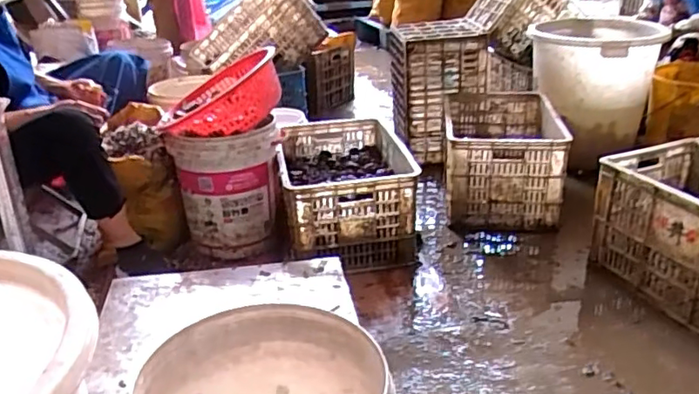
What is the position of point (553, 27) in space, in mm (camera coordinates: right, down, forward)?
(895, -745, 2614)

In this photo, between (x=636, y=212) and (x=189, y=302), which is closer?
(x=189, y=302)

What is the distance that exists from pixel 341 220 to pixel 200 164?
1.378 feet

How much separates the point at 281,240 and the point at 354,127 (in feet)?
1.795

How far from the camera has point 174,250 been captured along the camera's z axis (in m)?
1.750

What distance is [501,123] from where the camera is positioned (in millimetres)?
2335

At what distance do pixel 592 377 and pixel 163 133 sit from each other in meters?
1.280

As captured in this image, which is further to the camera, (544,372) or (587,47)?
(587,47)

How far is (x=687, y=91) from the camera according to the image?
2246mm

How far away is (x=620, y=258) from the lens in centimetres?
159.1

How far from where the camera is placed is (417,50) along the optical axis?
2.268m

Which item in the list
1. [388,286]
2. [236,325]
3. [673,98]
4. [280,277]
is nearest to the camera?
[236,325]

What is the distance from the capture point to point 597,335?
1.640 m

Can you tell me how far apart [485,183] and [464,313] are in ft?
1.702

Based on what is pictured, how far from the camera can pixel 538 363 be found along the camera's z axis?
1.293 metres

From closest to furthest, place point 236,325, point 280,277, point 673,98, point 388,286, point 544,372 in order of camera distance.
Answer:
point 236,325 < point 544,372 < point 280,277 < point 388,286 < point 673,98

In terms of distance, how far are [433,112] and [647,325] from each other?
1.144m

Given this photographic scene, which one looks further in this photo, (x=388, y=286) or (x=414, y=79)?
(x=414, y=79)

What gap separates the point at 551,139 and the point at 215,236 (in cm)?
104.3

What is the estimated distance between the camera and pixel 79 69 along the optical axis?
7.123 feet

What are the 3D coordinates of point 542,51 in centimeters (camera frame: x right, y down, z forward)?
(74.6, -56.1, 229.7)

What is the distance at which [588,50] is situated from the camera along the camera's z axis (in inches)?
83.64

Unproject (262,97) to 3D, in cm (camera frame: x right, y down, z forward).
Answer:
(-26.2, -30.1, 179.2)
